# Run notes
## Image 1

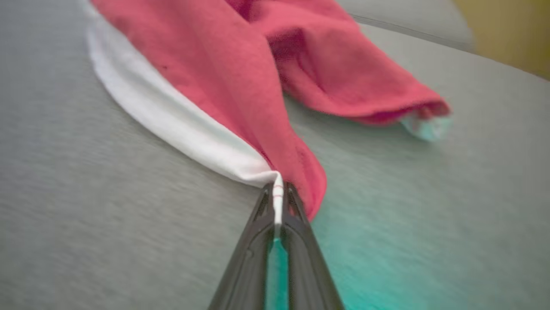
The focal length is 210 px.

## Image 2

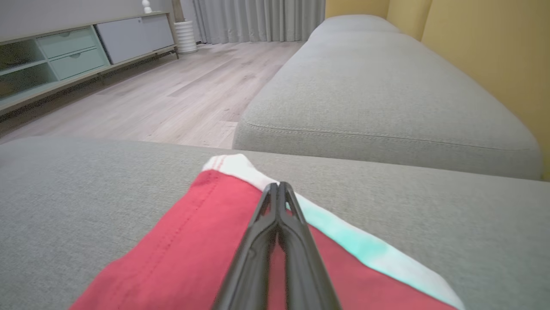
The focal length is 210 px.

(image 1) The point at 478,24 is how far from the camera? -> Looks like 42.0 centimeters.
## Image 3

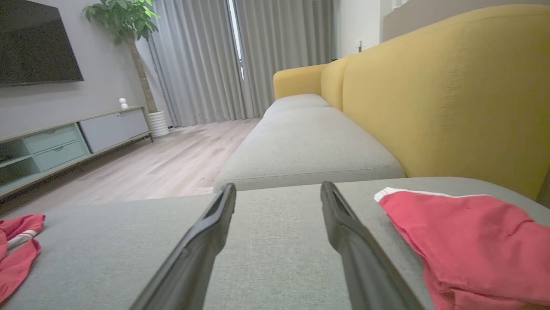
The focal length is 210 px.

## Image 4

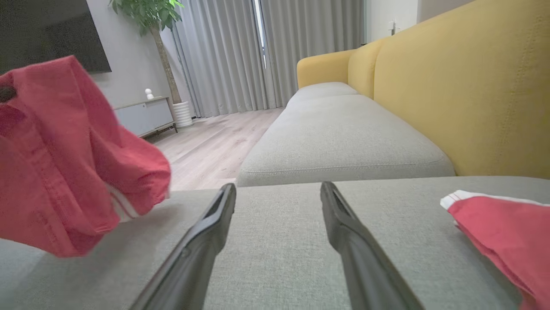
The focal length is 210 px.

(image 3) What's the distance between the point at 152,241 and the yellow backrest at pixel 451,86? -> Just about 64.7 centimeters.
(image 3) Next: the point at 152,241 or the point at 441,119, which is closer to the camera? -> The point at 152,241 is closest.
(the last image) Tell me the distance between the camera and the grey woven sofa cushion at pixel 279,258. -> About 22.6 centimeters.
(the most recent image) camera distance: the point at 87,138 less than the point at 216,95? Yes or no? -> Yes
